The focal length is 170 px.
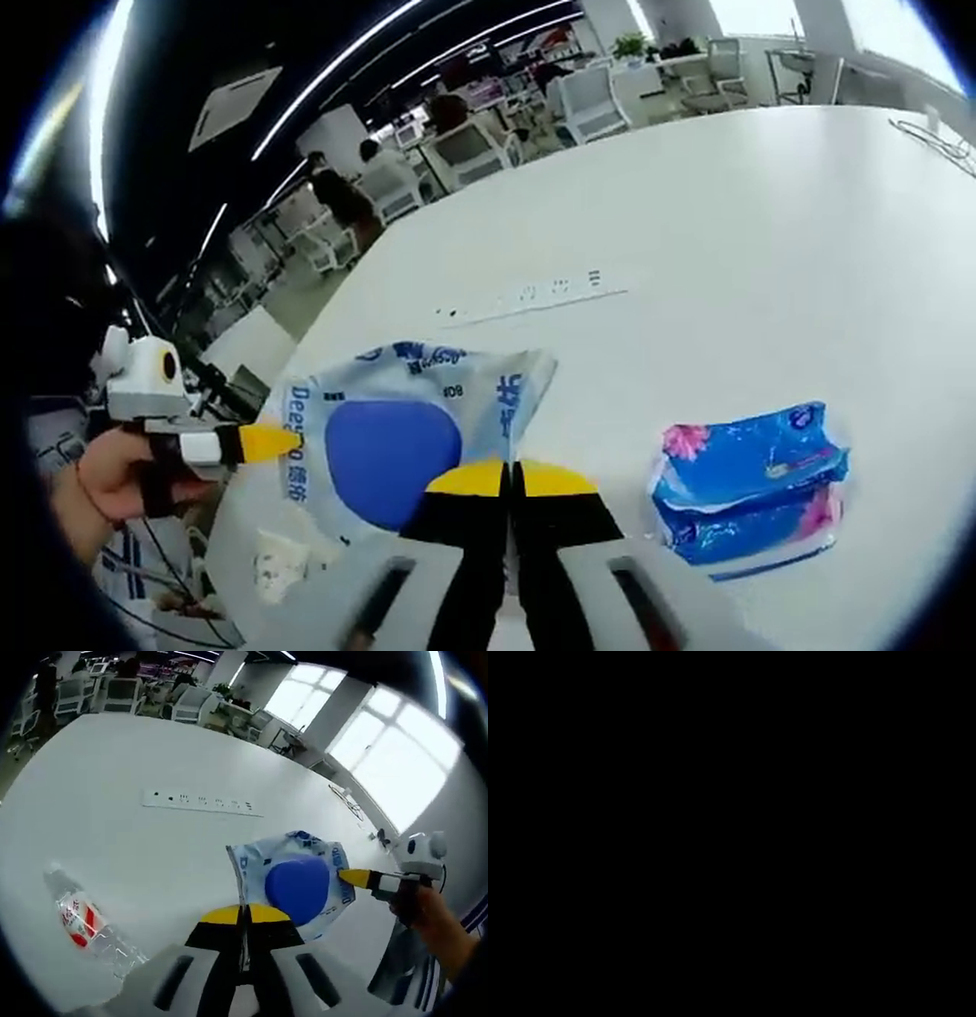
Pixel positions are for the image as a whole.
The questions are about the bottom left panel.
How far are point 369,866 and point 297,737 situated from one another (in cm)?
270.7

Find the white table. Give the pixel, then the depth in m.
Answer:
(104, 800), 0.230 m

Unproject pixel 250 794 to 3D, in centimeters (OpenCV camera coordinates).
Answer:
(1.9, -11.2, 47.3)

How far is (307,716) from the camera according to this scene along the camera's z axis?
252.3 cm

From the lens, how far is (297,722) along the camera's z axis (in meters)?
2.74

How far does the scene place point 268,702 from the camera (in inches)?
131.13

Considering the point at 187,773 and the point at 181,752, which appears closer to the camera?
the point at 187,773

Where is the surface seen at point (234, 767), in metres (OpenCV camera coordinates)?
(-0.032, -0.228, 0.548)

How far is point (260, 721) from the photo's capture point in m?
2.46

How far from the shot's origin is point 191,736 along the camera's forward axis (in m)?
0.58

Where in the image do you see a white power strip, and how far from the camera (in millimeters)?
(200, 802), 353 millimeters

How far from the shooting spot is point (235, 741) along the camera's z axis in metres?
0.77

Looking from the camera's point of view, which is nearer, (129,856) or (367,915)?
(129,856)

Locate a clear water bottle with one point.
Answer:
(80, 920)

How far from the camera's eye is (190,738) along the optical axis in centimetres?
55.7

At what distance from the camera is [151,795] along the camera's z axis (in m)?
0.30

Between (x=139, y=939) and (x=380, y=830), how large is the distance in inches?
67.21

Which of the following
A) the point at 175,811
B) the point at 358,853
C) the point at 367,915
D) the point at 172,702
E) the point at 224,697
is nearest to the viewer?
the point at 175,811

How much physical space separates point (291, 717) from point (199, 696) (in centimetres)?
216.0

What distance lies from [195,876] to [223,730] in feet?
11.37

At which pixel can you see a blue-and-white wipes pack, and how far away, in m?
(296, 884), 0.162 m
